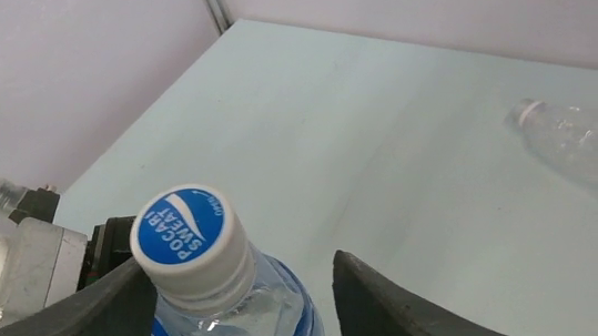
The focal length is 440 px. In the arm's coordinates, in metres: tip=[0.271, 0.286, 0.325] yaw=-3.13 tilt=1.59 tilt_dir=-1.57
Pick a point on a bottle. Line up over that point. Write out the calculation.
Bottle: at (236, 314)
Going straight down, the gripper lands at: (244, 260)
Gap right in the picture: about -0.002 m
Gap up in the picture: about -0.019 m
Picture right, in the arm's axes = (cos(yaw), sin(yaw)) = (cos(-3.13), sin(-3.13)) = (-1.000, -0.012)
Picture up, in the arm's axes = (-sin(yaw), cos(yaw)) = (0.012, -1.000)
Move = gap right * picture right + gap up * picture up = -0.002 * (-1.000, -0.012) + (-0.019) * (0.012, -1.000) = (0.002, 0.019) m
New position = tip + move = (0.271, 0.286) + (0.002, 0.019) = (0.273, 0.305) m
Distance to move = sqrt(0.002^2 + 0.019^2) = 0.019 m
Lined up already (within 0.02 m)? 0.019 < 0.02, so yes
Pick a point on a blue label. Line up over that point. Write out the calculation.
Blue label: at (182, 225)
Going straight down, the gripper lands at: (244, 260)
Gap right in the picture: about -0.002 m
Gap up in the picture: about -0.013 m, ignoring height (the point only appears above the landing spot because of the viewpoint)
Picture right, in the arm's axes = (cos(yaw), sin(yaw)) = (cos(-3.13), sin(-3.13)) = (-1.000, -0.012)
Picture up, in the arm's axes = (-sin(yaw), cos(yaw)) = (0.012, -1.000)
Move = gap right * picture right + gap up * picture up = -0.002 * (-1.000, -0.012) + (-0.013) * (0.012, -1.000) = (0.002, 0.013) m
New position = tip + move = (0.271, 0.286) + (0.002, 0.013) = (0.273, 0.299) m
Distance to move = sqrt(0.002^2 + 0.013^2) = 0.013 m
Lined up already (within 0.02 m)? 0.013 < 0.02, so yes
